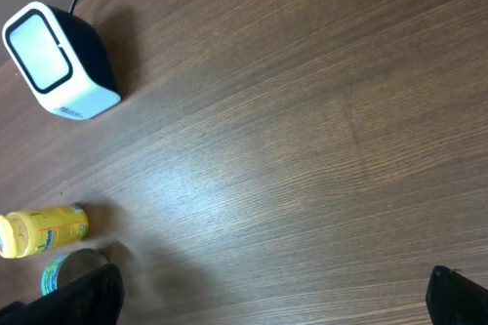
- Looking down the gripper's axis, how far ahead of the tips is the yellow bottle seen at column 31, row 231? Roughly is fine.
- 24 centimetres.
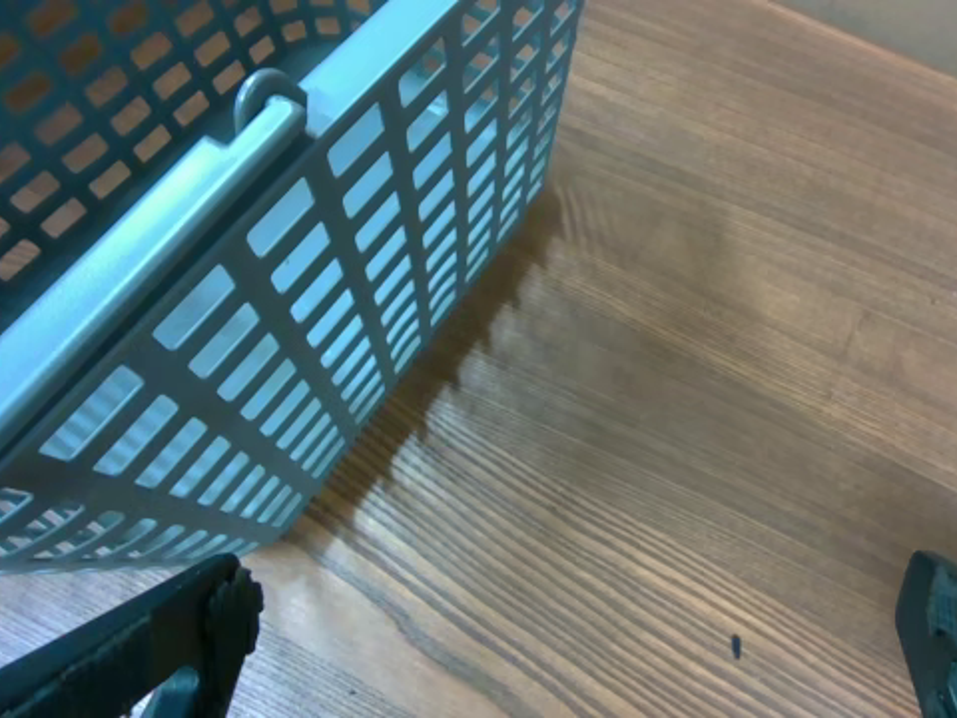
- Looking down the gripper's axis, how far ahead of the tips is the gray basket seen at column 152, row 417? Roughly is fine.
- 9 centimetres.
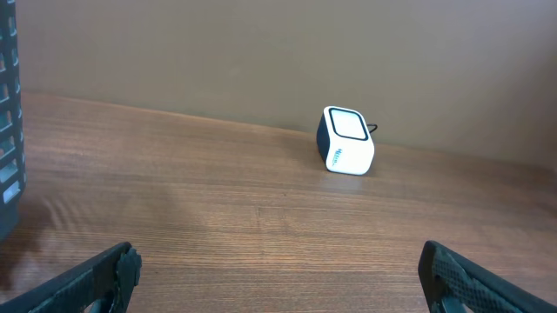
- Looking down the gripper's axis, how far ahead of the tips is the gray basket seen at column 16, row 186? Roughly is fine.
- 15 centimetres.
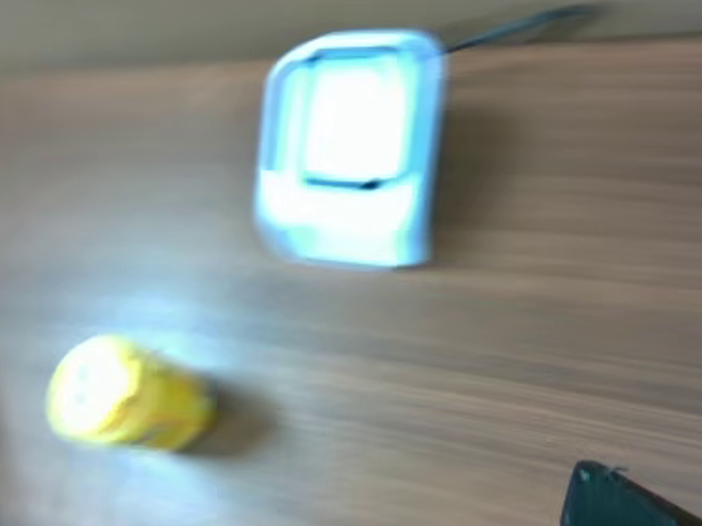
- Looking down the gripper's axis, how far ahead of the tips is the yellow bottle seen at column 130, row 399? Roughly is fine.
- 20 centimetres.
